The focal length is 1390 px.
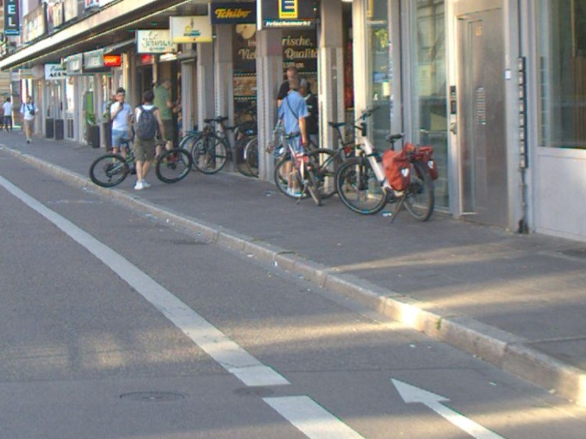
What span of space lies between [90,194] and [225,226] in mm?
9371

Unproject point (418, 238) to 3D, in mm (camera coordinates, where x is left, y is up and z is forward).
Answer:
(-1237, -167, 14089)

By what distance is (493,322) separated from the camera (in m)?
9.19

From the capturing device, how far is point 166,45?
29.8 meters

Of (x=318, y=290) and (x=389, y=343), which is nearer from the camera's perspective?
(x=389, y=343)

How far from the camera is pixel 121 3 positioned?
30801mm

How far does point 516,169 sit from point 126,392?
6887 mm

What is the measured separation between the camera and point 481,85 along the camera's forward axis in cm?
1483

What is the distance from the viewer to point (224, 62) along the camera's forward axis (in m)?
26.7

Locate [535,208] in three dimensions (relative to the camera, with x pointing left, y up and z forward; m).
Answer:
(-2.34, 0.11, 13.80)

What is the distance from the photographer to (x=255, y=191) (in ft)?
72.6

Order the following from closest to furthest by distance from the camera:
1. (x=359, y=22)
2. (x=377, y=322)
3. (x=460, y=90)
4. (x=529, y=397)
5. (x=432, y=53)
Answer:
(x=529, y=397) < (x=377, y=322) < (x=460, y=90) < (x=432, y=53) < (x=359, y=22)

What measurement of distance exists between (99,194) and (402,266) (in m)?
14.0

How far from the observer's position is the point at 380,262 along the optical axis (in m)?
12.5

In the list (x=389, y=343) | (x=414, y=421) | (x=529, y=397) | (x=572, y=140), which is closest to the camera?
(x=414, y=421)

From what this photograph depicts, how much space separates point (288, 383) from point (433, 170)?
790 cm

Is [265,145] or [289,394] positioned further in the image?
[265,145]

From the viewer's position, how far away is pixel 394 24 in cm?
1689

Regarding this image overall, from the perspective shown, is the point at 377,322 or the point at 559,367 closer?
the point at 559,367

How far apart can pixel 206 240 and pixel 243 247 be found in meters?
1.24

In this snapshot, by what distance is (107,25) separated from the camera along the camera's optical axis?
34321 millimetres

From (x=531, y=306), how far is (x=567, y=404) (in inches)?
95.2

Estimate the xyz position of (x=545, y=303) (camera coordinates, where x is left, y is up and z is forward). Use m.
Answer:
(-1.72, -0.54, 9.85)
